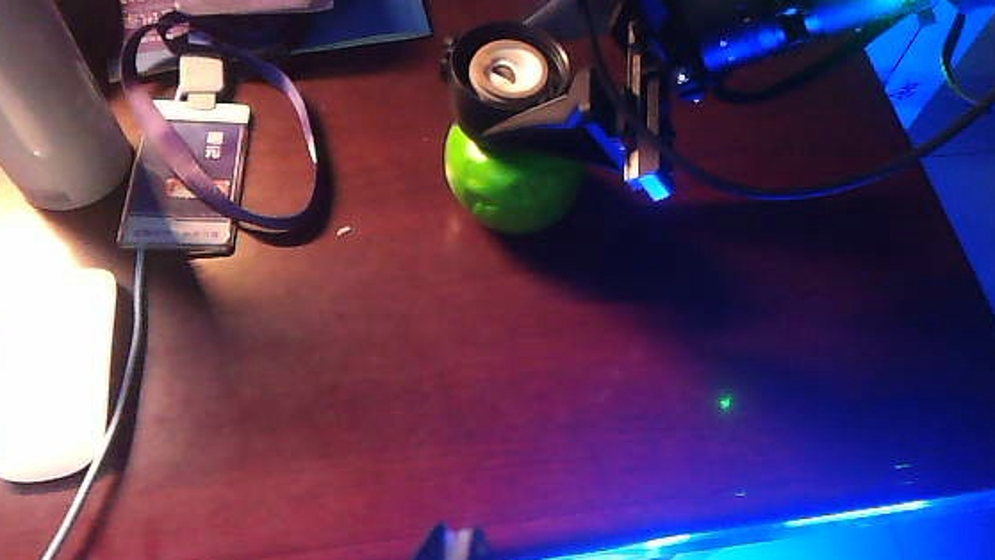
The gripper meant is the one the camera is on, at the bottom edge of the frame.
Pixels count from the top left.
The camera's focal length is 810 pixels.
**Sideways distance, fingertips to the white mouse? Tell me briefly.**
Should be 233mm to the left.

**Give the distance from the end effector fingertips to the white bottle. Tell me briefly.**
Something like 393mm.

